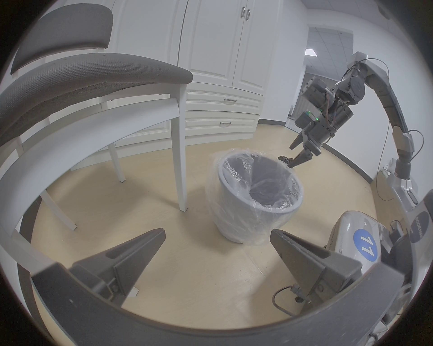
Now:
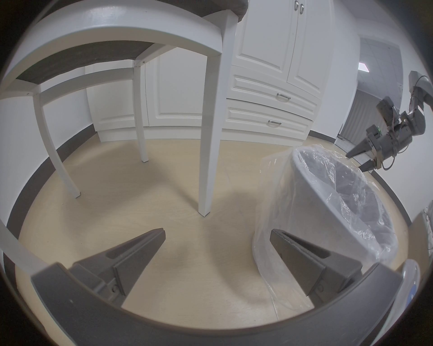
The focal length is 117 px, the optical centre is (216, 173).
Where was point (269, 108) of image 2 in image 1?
[219, 112]
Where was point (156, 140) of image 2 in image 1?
[124, 158]
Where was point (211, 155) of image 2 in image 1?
[181, 172]
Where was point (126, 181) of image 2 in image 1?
[114, 202]
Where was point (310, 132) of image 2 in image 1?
[261, 121]
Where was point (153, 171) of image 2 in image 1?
[133, 187]
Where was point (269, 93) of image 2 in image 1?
[217, 99]
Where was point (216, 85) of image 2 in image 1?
[178, 134]
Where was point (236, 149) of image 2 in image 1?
[196, 153]
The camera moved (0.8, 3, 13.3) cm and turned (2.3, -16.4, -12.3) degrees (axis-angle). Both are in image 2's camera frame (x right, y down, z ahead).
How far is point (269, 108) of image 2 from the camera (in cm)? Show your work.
Same point in image 1: (219, 112)
Lens distortion: too large to triangulate
Estimated depth ≈ 64.0 cm
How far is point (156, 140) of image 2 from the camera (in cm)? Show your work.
Same point in image 1: (124, 158)
Lens distortion: too large to triangulate
Estimated depth ≈ 66.1 cm
